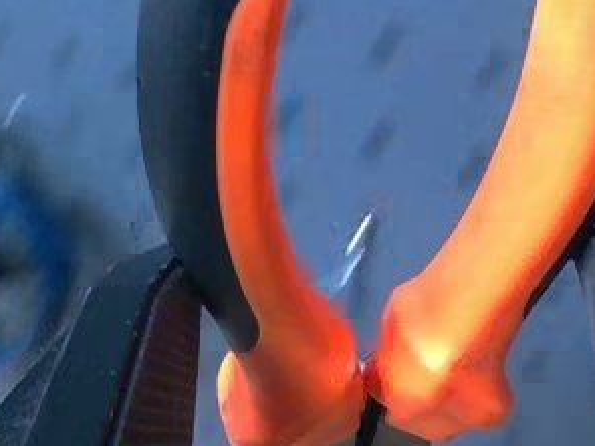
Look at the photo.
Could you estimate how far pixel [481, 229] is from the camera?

0.088 meters

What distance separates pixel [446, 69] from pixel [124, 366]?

0.119 meters

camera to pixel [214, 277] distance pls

0.081 meters

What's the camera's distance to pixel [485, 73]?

0.168 meters

